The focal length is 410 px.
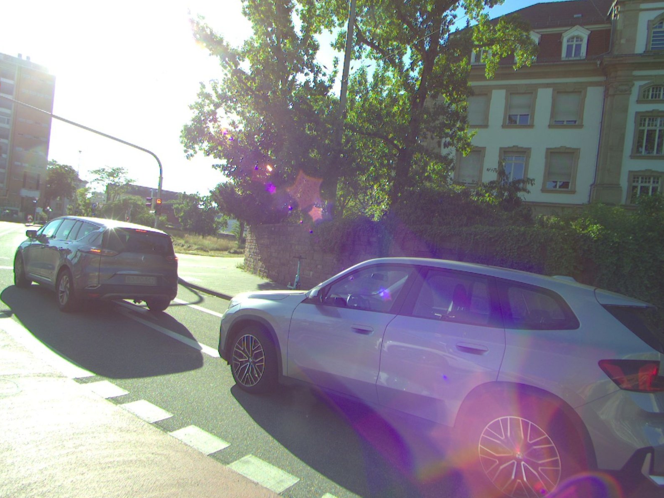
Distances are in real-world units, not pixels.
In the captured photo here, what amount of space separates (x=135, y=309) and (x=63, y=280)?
1488mm

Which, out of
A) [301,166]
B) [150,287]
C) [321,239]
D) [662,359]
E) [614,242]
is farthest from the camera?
[301,166]

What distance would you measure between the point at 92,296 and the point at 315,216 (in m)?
9.37

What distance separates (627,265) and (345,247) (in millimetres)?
7565

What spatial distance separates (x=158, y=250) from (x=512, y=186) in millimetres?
10049

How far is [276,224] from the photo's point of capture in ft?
68.2

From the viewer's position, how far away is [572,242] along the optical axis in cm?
888

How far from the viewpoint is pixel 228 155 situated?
19667mm

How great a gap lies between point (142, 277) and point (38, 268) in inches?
100

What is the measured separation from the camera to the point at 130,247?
7.16 metres

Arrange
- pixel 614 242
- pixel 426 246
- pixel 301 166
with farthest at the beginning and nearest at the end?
1. pixel 301 166
2. pixel 426 246
3. pixel 614 242

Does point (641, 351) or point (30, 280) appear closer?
point (641, 351)

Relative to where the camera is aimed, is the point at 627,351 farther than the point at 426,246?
No

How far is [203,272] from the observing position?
62.0ft

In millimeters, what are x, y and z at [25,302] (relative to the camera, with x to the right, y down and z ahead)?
(-5673, 948, 7546)

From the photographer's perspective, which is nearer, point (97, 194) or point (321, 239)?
point (321, 239)

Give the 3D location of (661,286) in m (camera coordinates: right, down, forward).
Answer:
(6.43, 0.70, 7.98)

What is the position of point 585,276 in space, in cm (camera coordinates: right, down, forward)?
(544, 56, 879)

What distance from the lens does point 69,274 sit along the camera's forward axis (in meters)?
7.00

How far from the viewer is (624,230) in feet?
27.9

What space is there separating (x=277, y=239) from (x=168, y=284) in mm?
9750

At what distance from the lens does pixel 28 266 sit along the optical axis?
8.54m

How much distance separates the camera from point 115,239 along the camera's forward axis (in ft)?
22.9
